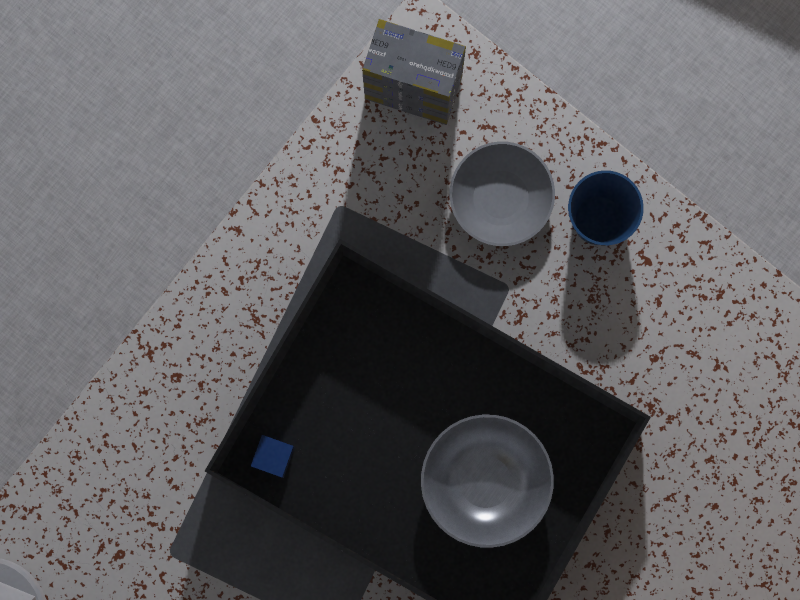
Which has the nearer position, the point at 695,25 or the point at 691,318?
the point at 691,318

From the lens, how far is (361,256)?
2871 millimetres

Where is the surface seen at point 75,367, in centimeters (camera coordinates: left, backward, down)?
(45.8, -361.1, 9.5)

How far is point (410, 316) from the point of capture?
2.971 meters

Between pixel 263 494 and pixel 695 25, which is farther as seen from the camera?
pixel 695 25

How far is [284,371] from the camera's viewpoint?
2.965 m

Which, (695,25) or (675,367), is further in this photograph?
(695,25)

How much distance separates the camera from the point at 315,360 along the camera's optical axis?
9.731ft

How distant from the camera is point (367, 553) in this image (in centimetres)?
294.5

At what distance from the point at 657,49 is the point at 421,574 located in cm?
103.6

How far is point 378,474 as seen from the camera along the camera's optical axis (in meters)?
2.954

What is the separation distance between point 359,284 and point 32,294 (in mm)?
801

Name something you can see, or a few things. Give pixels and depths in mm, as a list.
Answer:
- box (413, 71): 2809 mm

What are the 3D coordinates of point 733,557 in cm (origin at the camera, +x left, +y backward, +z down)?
(-38.4, -294.7, 29.7)

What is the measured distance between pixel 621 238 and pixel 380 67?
337 millimetres

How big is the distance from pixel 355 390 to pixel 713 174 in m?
0.883

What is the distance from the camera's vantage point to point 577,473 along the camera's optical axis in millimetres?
2953

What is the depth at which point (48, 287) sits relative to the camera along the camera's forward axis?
362.2cm
